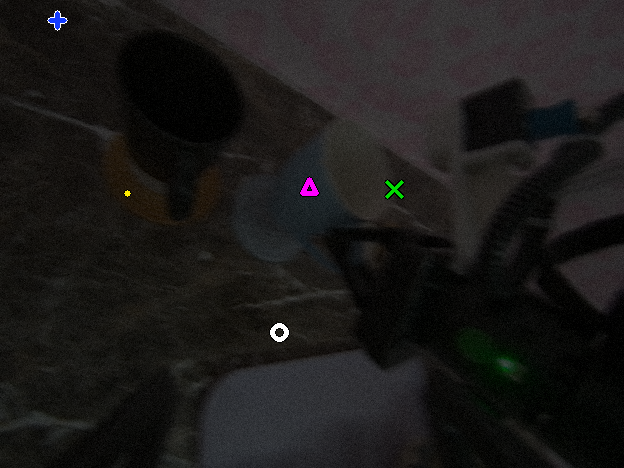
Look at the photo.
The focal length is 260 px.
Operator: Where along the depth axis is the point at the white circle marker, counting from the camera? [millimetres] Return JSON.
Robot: {"answer_mm": 287}
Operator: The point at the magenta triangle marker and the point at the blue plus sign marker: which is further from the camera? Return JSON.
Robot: {"answer": "point at the blue plus sign marker"}
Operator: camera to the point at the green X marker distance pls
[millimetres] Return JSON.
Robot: {"answer_mm": 513}
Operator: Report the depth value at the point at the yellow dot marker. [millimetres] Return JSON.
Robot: {"answer_mm": 232}
